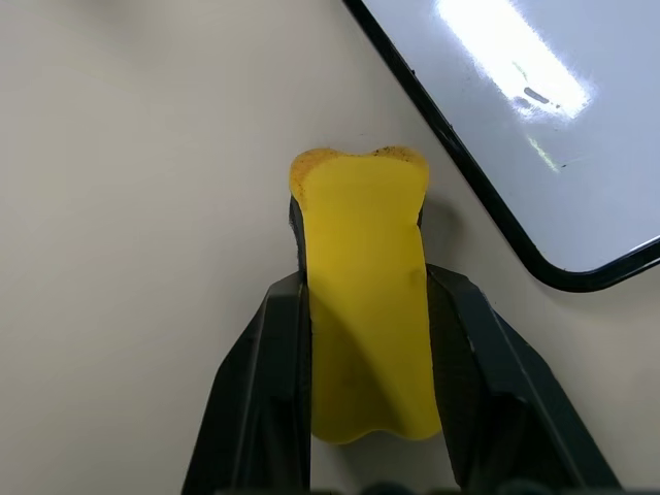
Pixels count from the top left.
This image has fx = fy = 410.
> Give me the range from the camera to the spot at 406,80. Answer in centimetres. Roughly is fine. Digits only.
12
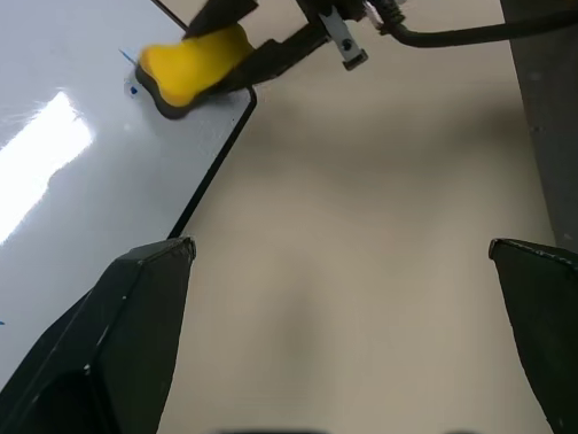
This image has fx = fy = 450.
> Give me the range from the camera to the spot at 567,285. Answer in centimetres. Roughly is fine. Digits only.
7
